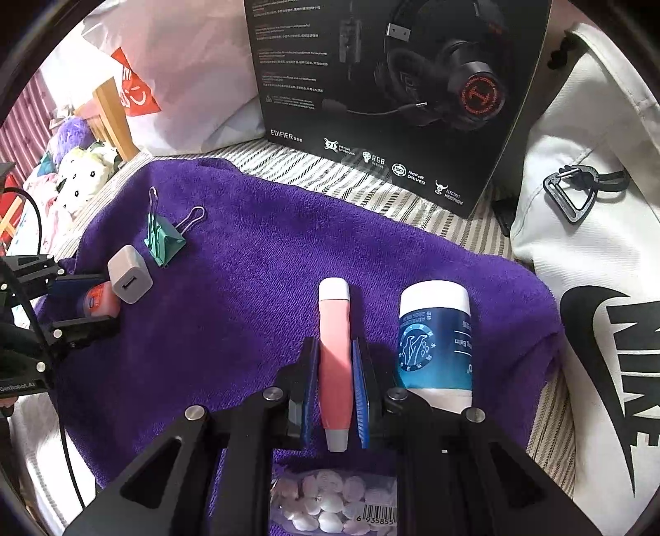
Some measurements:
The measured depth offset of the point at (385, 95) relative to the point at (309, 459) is thirty-three millimetres.
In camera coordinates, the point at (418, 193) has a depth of one hundred eighty-six millimetres.
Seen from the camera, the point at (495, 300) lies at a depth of one hundred twelve millimetres.
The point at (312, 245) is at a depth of one hundred fifty-two millimetres.
